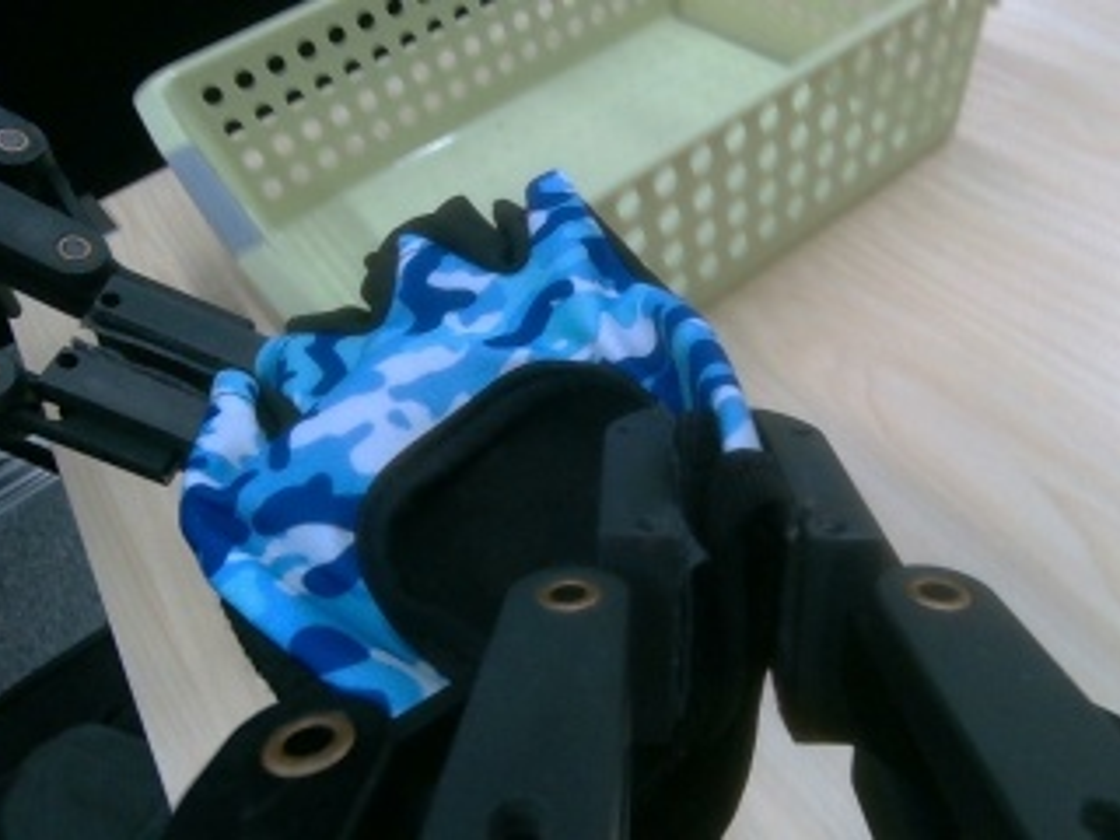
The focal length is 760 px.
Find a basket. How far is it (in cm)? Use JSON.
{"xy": [470, 110], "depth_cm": 40.1}
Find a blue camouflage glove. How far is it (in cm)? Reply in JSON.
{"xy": [547, 313], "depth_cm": 10.9}
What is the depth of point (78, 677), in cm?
42.5
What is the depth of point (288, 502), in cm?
9.0
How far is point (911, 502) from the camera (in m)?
0.240
